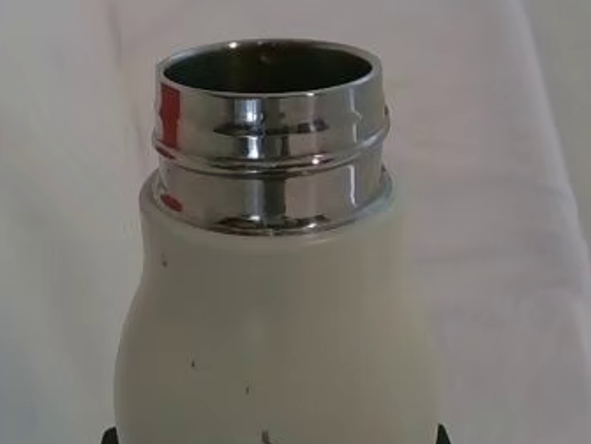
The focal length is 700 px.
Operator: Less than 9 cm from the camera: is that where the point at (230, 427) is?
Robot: No.
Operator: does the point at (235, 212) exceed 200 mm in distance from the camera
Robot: No.
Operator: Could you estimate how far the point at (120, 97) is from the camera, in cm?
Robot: Around 51.0 cm.
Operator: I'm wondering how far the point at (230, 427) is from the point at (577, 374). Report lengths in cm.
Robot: 38.7 cm
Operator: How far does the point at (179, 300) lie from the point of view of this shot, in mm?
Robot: Close to 124 mm.
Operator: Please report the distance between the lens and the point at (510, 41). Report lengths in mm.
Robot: It's roughly 469 mm from the lens.
